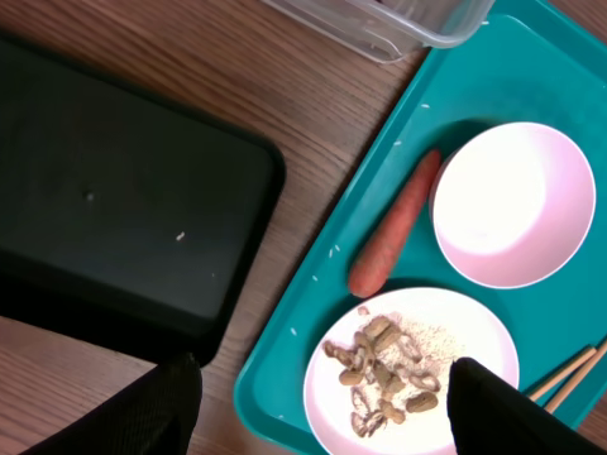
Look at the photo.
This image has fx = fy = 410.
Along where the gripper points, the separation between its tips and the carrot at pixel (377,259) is 0.201 metres.
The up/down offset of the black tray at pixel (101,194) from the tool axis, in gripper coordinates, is 0.041 metres down.
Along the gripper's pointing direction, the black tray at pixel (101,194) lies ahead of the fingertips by 0.219 metres.
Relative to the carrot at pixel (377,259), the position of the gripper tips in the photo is lower.
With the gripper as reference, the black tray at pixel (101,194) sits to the left.
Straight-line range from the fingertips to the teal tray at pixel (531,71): 0.314 metres.
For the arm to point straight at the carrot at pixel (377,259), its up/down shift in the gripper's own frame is 0.088 metres down.
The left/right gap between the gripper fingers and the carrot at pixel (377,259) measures 0.039 metres to the right.
